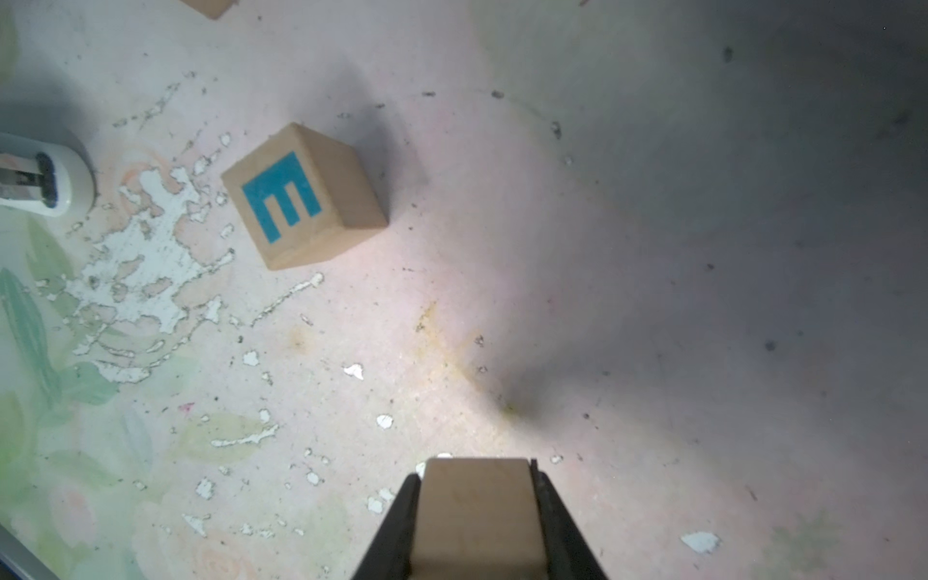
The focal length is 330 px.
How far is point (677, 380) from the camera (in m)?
0.11
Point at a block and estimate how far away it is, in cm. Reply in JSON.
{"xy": [301, 194], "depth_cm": 9.2}
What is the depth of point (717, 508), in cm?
11.7
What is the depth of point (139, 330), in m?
0.15
